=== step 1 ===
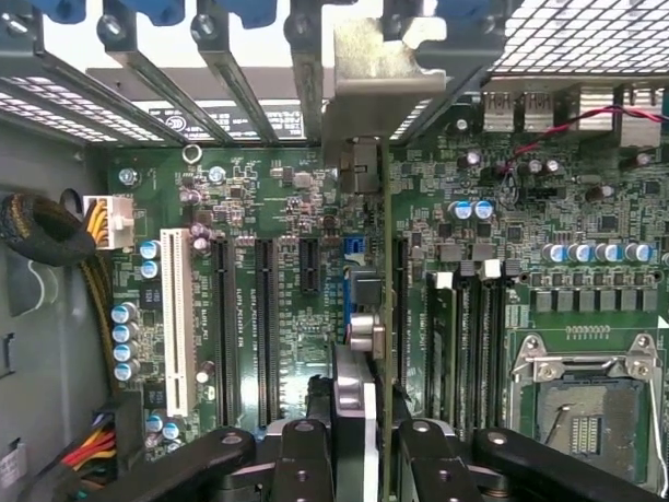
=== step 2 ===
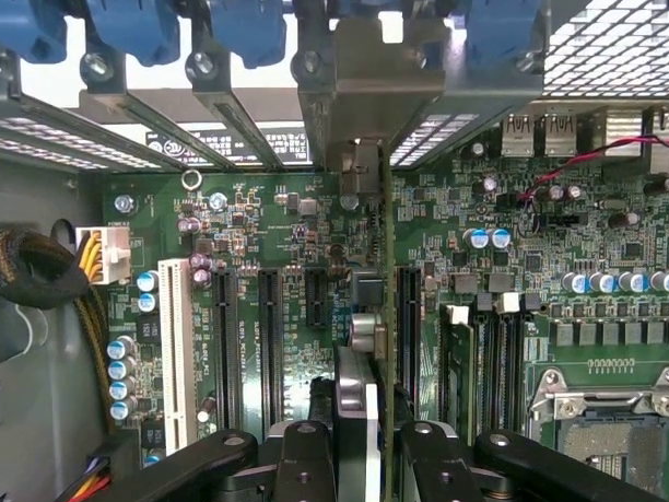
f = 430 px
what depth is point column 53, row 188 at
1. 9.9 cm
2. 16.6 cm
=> 2
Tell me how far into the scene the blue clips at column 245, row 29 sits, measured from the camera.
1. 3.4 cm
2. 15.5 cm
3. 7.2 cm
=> 3
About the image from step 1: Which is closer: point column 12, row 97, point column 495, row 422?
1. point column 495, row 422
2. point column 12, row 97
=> 2
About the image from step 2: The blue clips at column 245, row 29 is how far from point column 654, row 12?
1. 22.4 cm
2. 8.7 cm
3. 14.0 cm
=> 2
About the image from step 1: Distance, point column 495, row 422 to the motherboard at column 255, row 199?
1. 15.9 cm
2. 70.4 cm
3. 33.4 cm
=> 1
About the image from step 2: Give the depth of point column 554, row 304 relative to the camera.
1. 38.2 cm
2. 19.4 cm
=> 2
